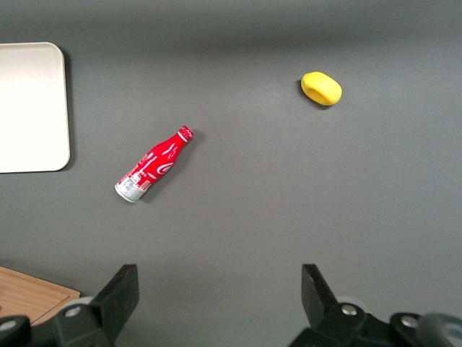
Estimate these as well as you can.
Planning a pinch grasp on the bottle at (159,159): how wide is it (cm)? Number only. 5.2
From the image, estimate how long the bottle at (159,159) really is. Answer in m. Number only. 0.194
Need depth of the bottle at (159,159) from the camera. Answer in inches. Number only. 21.7
